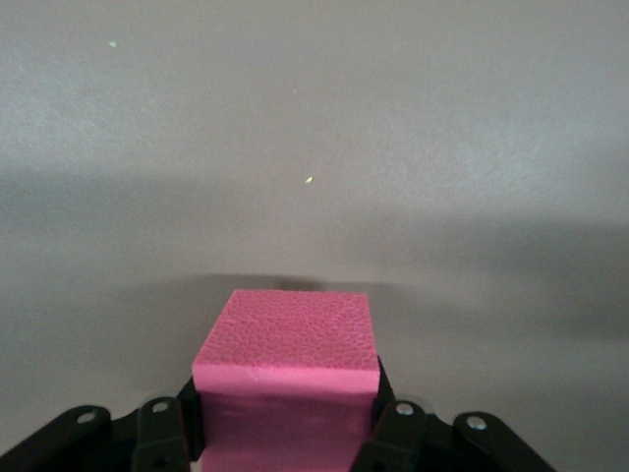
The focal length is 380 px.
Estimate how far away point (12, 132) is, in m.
0.194
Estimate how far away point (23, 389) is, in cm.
21.5
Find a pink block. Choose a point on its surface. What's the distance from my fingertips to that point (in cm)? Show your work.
Where the fingertips would meet: at (293, 384), depth ≈ 16.4 cm
Pink block: at (287, 373), depth ≈ 12.1 cm
Forward = object depth − fingertip depth = 12.1 − 16.4 = -4.3 cm
Right of the fingertips ≈ 0.1 cm
Down from the fingertips ≈ -2.0 cm
Straight-line distance = √(forward² + right² + down²) = √((-4.3)² + 0.1² + (-2.0)²) = 4.7 cm
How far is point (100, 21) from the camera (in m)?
0.189
